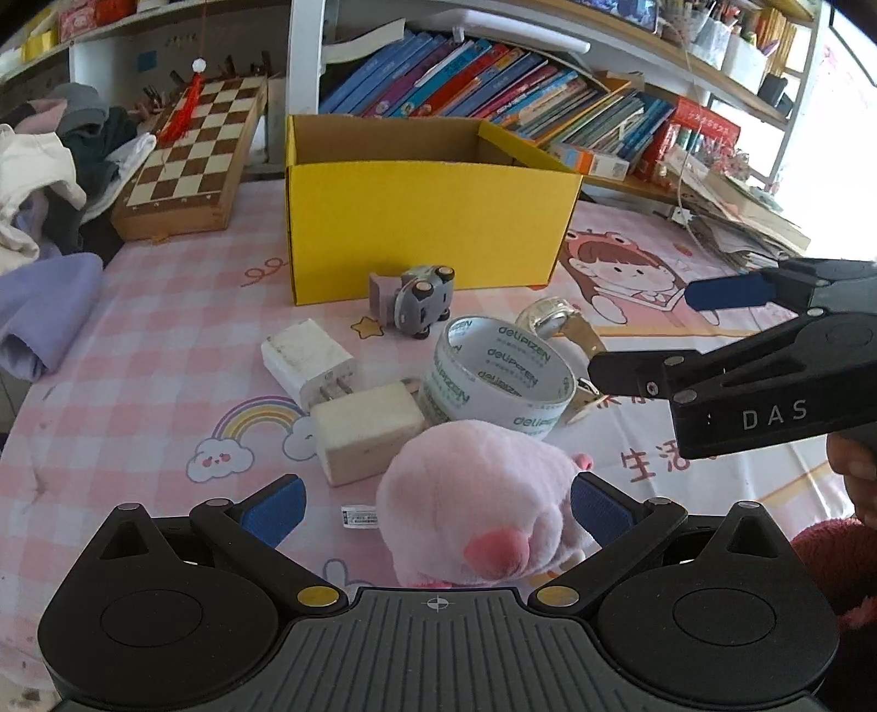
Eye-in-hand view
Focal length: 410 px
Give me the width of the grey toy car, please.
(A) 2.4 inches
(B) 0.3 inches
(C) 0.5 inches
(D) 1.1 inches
(A) 2.4 inches

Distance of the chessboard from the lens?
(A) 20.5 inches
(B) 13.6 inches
(B) 13.6 inches

